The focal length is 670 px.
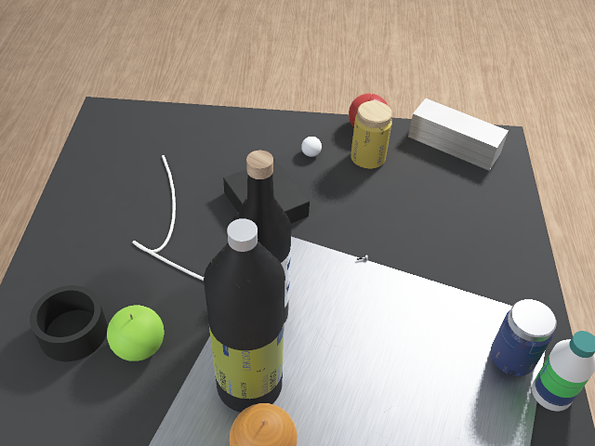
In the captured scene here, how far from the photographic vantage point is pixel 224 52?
2663mm

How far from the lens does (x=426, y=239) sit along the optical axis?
1.076 meters

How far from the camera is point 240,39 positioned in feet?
8.948

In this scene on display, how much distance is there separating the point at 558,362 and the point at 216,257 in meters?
0.445

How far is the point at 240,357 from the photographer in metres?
0.761

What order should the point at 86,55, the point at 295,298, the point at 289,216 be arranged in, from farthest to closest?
the point at 86,55
the point at 289,216
the point at 295,298

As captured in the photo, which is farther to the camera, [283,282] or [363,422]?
[363,422]

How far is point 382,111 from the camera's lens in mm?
1118

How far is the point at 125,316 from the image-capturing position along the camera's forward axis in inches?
34.66

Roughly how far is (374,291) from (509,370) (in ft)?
0.721

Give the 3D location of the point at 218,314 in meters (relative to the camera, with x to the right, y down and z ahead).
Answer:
(-0.084, 0.097, 0.711)

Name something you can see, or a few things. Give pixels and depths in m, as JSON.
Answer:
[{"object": "ball", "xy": [311, 146], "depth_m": 1.172}, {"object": "bottle", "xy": [245, 319], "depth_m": 0.703}]

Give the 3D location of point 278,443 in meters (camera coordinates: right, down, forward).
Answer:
(-0.022, 0.254, 0.769)

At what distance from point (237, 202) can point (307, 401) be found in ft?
1.169

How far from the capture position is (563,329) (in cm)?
96.9

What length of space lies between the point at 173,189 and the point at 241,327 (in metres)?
0.471

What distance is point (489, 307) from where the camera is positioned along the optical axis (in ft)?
3.244
